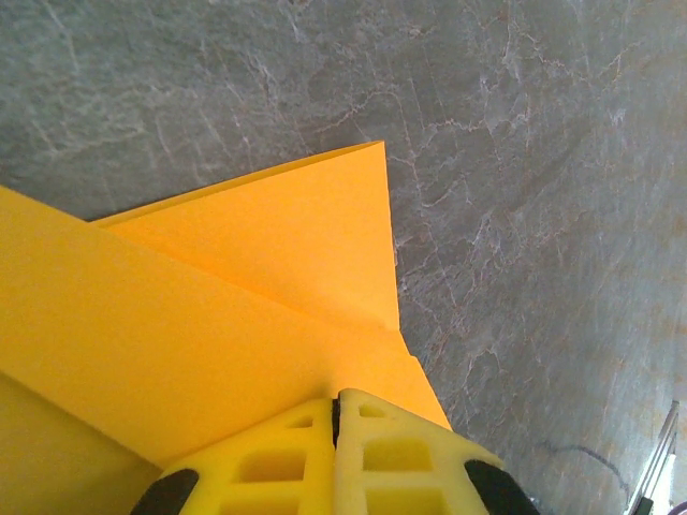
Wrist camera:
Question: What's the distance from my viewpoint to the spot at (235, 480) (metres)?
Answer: 0.061 m.

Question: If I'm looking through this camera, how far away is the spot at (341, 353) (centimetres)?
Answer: 9.6 cm.

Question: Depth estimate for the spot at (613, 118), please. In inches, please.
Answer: 9.2 in.

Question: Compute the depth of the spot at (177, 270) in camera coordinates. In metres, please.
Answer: 0.067 m.

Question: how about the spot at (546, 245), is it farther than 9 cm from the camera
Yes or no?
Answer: Yes.

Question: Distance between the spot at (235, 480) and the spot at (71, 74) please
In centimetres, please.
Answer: 6.1 cm.

